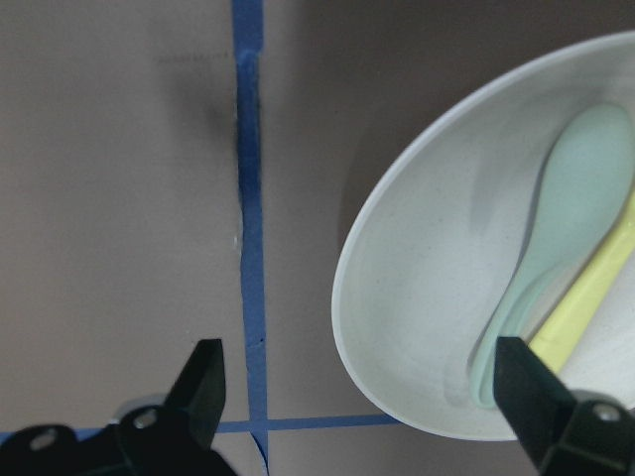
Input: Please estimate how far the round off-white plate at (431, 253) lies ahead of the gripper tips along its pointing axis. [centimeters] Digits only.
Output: 5.4
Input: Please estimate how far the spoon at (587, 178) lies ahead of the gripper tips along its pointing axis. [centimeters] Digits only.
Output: 3.5
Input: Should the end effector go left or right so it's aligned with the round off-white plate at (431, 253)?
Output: right
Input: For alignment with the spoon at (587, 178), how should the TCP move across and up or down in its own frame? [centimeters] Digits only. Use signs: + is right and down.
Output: [9.0, -5.6]
